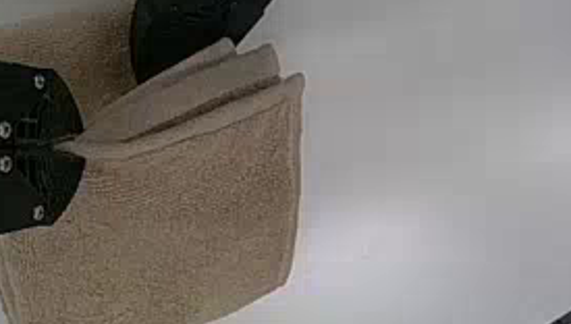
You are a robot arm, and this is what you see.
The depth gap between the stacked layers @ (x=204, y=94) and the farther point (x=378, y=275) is 7.2 in.
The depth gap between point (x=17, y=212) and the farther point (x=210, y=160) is 4.6 in.
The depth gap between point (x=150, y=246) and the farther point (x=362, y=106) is 3.9 in.
